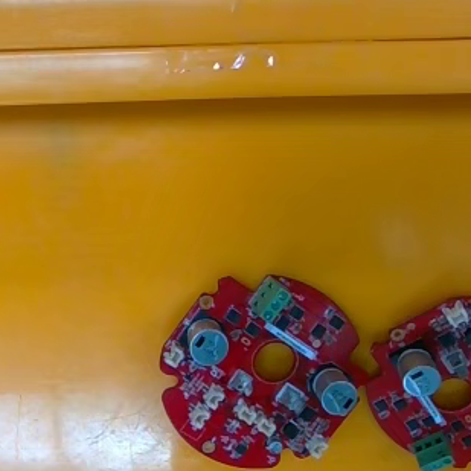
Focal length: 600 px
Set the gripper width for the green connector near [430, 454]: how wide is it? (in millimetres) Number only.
16
